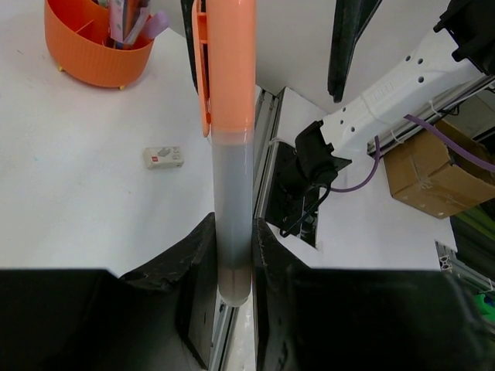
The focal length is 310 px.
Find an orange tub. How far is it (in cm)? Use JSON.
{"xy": [76, 23], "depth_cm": 43.5}
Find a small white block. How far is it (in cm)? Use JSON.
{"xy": [160, 158], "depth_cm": 45.9}
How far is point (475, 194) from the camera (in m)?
0.71
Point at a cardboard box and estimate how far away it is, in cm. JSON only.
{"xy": [431, 179], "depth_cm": 68.7}
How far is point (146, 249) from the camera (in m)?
0.40
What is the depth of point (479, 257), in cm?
219.4
